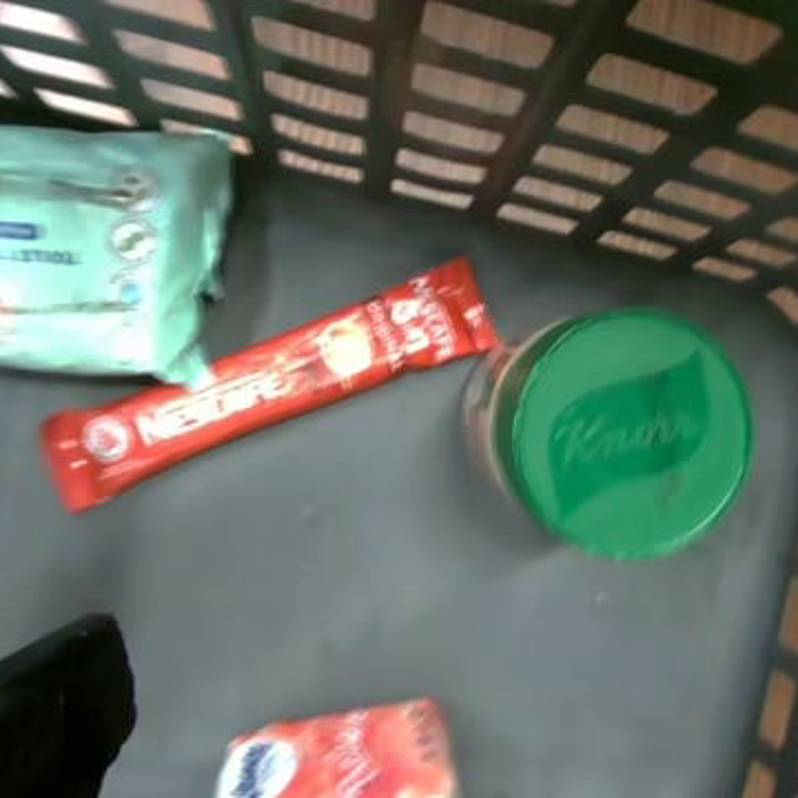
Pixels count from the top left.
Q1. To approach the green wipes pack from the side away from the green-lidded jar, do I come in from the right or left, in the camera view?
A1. left

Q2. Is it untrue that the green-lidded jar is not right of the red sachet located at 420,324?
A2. yes

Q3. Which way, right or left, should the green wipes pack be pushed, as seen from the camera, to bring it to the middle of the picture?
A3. right

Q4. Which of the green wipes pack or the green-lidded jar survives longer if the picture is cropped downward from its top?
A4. the green-lidded jar

